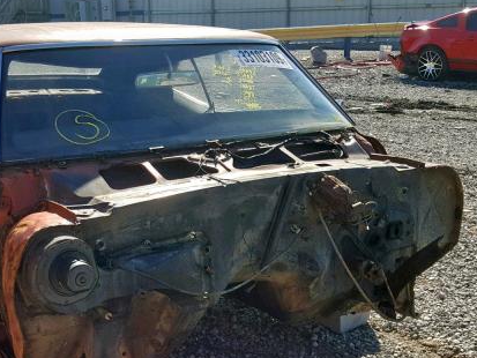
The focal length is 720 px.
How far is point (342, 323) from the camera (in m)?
3.98
